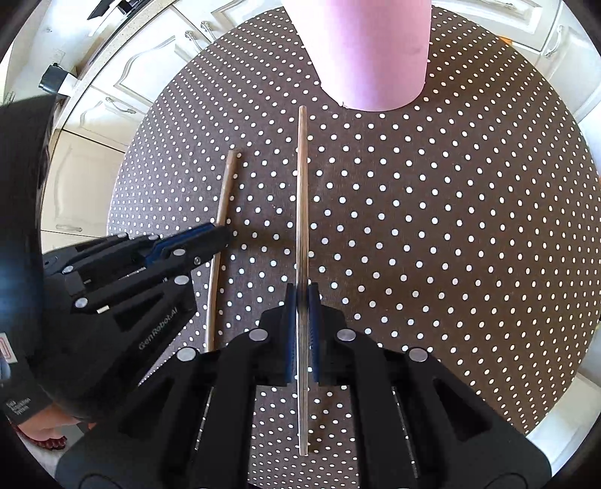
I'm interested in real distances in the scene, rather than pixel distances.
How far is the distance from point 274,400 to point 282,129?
0.171 meters

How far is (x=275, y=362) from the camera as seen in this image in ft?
0.226

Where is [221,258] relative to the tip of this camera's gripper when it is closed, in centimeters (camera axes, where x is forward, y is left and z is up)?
(1.1, 5.2, 2.0)

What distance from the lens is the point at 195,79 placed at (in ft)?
0.573

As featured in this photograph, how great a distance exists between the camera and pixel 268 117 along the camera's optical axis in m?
0.138

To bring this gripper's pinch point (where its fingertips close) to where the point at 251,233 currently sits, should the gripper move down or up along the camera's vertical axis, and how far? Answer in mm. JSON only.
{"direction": "up", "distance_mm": 36}

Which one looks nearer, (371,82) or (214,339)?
(371,82)

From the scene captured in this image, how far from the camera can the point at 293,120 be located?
13.3 cm

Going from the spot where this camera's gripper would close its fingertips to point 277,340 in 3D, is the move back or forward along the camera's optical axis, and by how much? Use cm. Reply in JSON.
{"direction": "back", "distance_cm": 5.1}

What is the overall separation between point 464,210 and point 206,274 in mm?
157

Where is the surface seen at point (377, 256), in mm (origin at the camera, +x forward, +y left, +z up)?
(109, -37, -12)

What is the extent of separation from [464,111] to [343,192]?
0.307ft

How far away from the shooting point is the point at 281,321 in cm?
8.9

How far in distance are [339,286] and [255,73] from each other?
0.542 ft

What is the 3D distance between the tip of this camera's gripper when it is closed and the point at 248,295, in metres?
0.033

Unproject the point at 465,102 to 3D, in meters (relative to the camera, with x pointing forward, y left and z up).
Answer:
(0.099, -0.101, 0.080)

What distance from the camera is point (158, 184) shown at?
17.0 centimetres

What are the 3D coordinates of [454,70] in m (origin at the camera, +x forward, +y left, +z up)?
(0.102, -0.104, 0.109)

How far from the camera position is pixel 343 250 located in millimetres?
115

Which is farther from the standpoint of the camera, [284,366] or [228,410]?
[284,366]

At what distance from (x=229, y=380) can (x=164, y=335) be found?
44 millimetres

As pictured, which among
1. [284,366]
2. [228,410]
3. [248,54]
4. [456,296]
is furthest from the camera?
[248,54]

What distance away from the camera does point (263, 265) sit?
5.09 inches

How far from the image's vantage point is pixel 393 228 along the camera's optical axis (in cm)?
10.8

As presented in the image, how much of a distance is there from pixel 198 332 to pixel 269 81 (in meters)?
0.188

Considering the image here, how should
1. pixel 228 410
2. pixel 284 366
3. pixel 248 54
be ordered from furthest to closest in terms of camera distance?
pixel 248 54, pixel 284 366, pixel 228 410
